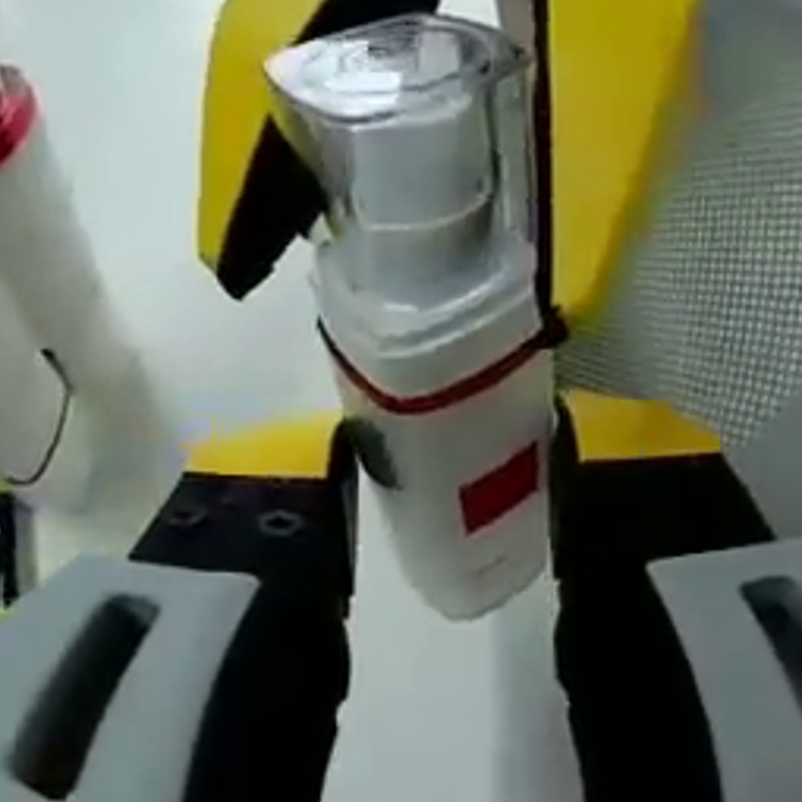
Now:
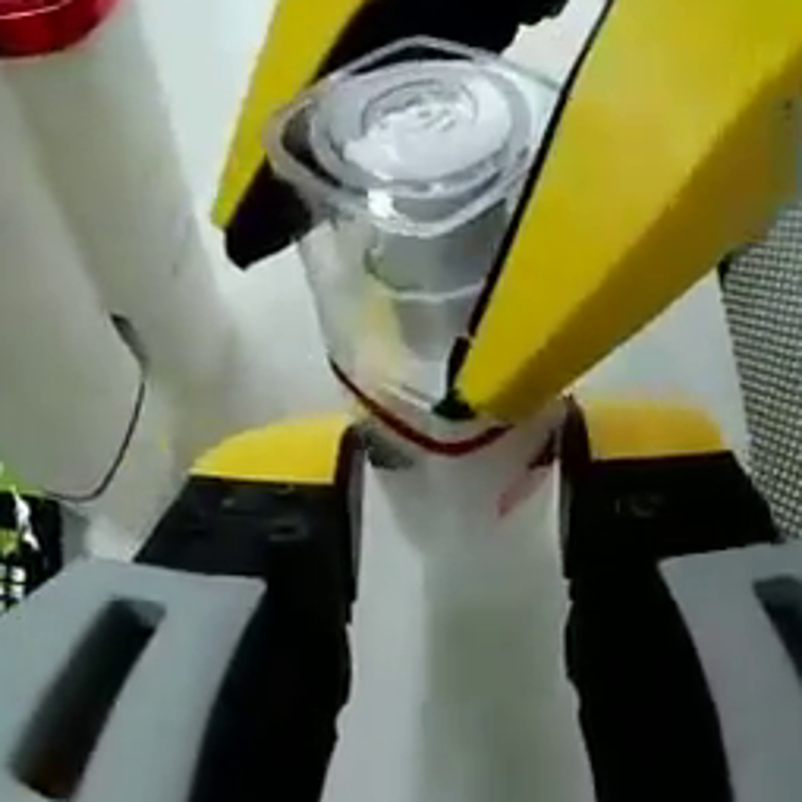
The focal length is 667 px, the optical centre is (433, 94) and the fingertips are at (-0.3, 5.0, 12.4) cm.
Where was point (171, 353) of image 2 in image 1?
[86, 374]
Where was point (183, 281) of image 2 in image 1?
[94, 318]
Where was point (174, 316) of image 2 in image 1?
[87, 345]
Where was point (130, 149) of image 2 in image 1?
[46, 228]
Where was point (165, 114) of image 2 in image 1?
[68, 201]
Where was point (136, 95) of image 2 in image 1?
[47, 190]
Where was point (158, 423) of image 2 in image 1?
[79, 428]
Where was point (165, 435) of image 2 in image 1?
[84, 437]
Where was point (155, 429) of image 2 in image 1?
[77, 433]
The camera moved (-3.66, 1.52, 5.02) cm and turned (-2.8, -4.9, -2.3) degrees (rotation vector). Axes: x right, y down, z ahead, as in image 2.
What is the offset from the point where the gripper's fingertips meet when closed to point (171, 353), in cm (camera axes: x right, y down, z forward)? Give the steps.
Same point in image 1: (86, 374)
Lens distortion: too large to triangulate
Estimated depth ≈ 16.0 cm
Right of the camera ≈ -7.0 cm
Down from the camera ≈ 7.0 cm
From the fingertips = (right, down, depth) - fingertips = (-7.0, 7.0, 16.0) - (-0.3, 5.0, 12.4) = (-6.7, 2.0, 3.6) cm
If I closed now, would that point be between the fingertips? no
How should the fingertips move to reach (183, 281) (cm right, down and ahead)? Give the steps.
Same point in image 1: (94, 318)
Lens distortion: too large to triangulate
Estimated depth ≈ 16.0 cm
Right of the camera ≈ -6.5 cm
Down from the camera ≈ 4.8 cm
From the fingertips = (right, down, depth) - fingertips = (-6.5, 4.8, 16.0) - (-0.3, 5.0, 12.4) = (-6.2, -0.2, 3.6) cm
If I closed now, would that point be between the fingertips? no
